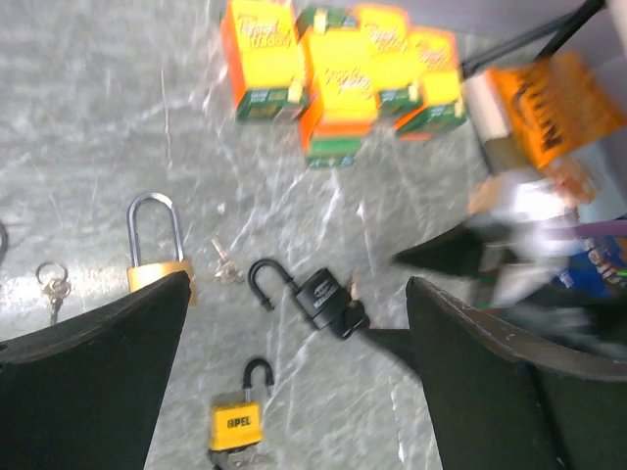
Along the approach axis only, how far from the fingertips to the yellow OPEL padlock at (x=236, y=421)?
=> About 1.2 centimetres, forward only.
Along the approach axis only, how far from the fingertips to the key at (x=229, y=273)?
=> About 14.4 centimetres, forward only.
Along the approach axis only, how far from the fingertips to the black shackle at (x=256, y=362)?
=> About 6.9 centimetres, forward only.
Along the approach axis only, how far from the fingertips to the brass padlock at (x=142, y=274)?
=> About 11.4 centimetres, forward only.
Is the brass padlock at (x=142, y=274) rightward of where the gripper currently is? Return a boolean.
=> false
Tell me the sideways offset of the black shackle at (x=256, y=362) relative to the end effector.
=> Approximately 5.3 centimetres left.
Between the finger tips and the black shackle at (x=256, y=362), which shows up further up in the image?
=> The finger tips are further up in the image.
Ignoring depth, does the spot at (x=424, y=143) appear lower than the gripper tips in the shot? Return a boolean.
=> False.
